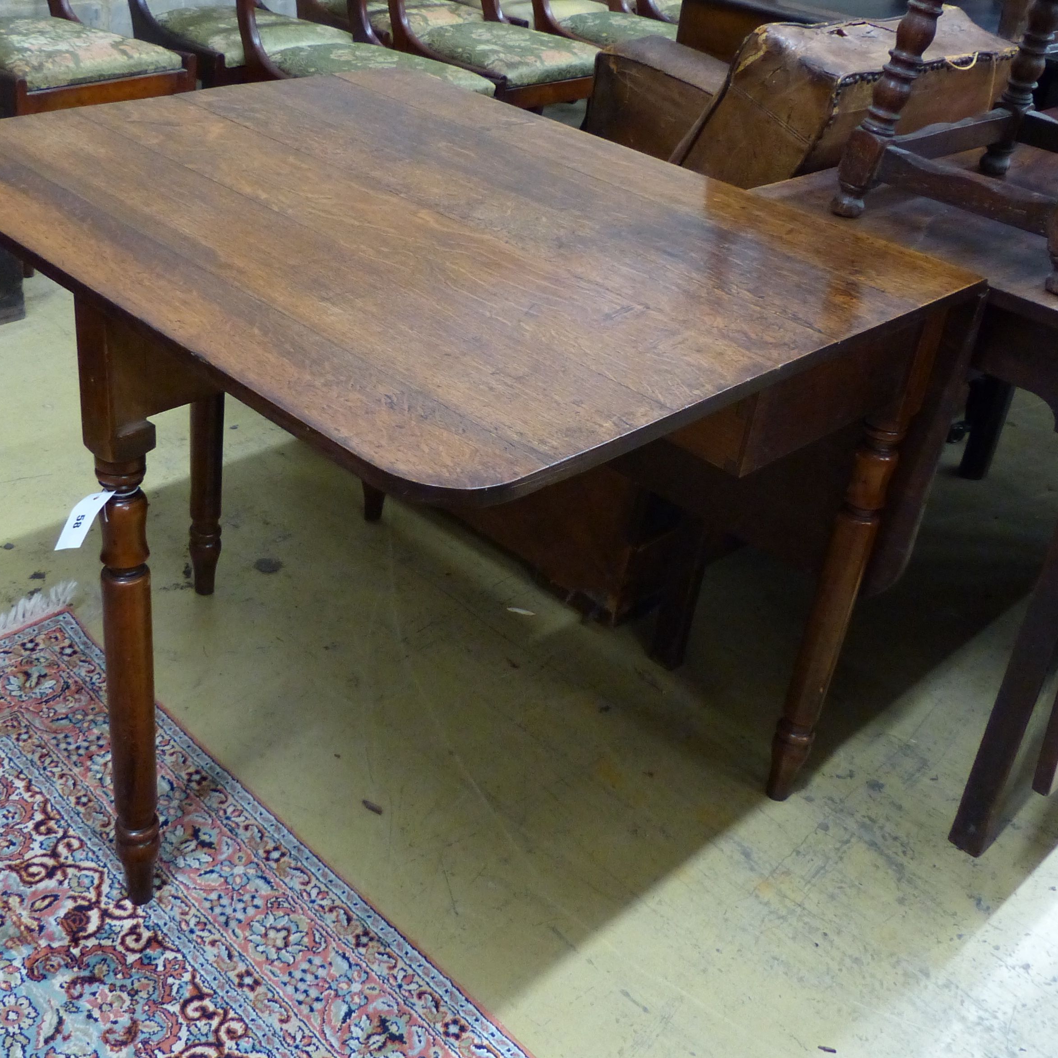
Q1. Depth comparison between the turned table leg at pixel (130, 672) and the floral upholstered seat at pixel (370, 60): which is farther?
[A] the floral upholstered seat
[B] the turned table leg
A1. A

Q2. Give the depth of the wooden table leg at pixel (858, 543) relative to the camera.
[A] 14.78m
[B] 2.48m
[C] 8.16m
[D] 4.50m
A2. B

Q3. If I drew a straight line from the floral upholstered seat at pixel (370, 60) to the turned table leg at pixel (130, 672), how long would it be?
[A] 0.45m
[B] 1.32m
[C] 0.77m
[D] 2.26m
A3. D

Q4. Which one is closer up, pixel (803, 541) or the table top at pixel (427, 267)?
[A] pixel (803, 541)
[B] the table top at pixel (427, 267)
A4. B

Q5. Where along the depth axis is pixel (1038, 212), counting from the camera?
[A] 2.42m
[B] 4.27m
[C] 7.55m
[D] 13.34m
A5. A

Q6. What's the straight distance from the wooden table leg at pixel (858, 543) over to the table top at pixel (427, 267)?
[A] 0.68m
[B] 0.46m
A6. A

